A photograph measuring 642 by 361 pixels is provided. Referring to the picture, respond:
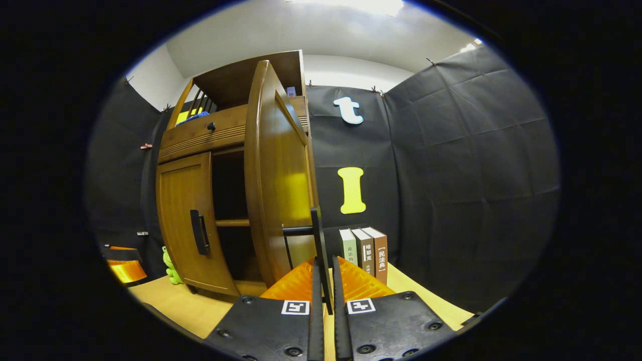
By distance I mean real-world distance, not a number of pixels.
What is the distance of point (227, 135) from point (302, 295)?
0.455 m

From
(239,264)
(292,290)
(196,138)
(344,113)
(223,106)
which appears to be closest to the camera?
(292,290)

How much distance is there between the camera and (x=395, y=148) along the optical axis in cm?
105.3

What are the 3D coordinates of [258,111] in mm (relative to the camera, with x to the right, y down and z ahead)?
(-59, -77, 127)

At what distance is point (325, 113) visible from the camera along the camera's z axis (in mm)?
1033

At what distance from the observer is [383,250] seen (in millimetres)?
441

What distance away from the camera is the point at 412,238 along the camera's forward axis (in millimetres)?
903

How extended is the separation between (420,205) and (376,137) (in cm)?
60.7

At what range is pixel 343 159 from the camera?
1.013 metres

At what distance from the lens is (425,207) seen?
0.824 metres

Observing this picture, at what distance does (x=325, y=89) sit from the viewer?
1.086 meters

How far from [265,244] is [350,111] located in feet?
3.844

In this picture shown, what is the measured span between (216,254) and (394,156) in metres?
1.184

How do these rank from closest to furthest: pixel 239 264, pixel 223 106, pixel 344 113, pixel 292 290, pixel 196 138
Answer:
pixel 292 290 < pixel 196 138 < pixel 239 264 < pixel 223 106 < pixel 344 113

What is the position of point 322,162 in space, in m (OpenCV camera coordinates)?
(-0.001, -0.152, 0.994)

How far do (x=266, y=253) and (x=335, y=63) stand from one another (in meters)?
2.187

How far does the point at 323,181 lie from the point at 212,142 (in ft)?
2.317

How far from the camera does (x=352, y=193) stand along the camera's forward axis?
1.004 meters

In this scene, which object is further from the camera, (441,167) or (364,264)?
(441,167)

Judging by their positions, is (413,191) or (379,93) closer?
(413,191)

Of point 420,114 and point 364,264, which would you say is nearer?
point 364,264

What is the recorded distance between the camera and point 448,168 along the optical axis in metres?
0.673

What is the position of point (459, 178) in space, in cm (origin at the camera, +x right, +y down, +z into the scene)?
(71.1, -3.2, 61.0)
